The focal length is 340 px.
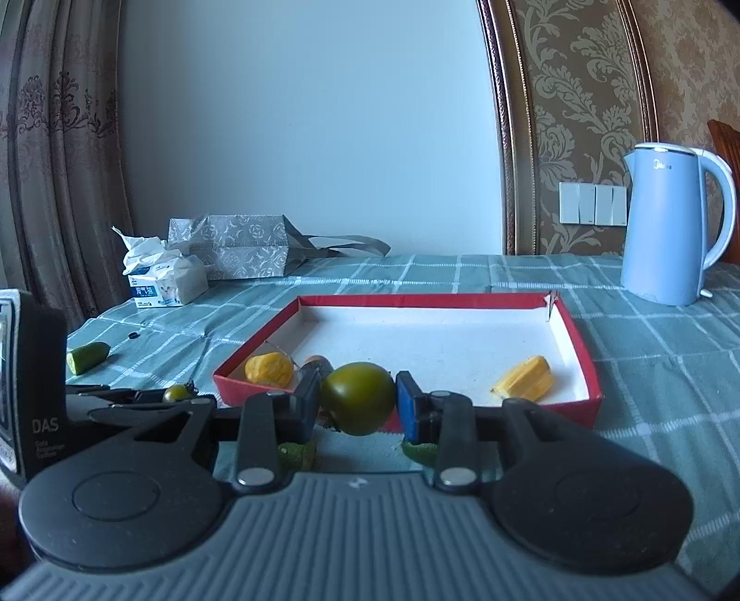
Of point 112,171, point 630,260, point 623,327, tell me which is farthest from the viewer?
point 112,171

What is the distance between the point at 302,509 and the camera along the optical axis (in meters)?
0.048

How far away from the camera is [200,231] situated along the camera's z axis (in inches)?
25.68

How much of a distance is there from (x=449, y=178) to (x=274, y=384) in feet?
2.092

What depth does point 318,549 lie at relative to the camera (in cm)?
4.0

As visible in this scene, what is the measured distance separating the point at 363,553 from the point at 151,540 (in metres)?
0.033

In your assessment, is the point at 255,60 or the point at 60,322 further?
the point at 255,60

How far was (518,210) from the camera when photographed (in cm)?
66.3

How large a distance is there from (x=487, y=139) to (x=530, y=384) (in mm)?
627

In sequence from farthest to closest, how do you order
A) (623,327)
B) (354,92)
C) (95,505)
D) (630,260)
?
(354,92), (630,260), (623,327), (95,505)

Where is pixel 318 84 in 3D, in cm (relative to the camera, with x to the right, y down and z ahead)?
(-9.6, -53.8, 76.5)

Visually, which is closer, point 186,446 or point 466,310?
point 186,446

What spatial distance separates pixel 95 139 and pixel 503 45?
4.224 ft

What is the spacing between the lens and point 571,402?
0.190 m

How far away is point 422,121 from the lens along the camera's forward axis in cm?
72.1

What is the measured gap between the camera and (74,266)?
0.822m

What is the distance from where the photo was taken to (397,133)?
751 mm

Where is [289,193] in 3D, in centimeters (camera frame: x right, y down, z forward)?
(-18.1, -27.2, 89.4)

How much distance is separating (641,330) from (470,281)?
0.279 metres

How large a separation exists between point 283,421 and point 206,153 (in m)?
1.054

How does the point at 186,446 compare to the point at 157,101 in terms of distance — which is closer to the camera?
the point at 186,446

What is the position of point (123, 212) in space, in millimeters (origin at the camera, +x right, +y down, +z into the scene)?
(-875, -307, 1055)

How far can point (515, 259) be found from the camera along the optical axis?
0.619 metres
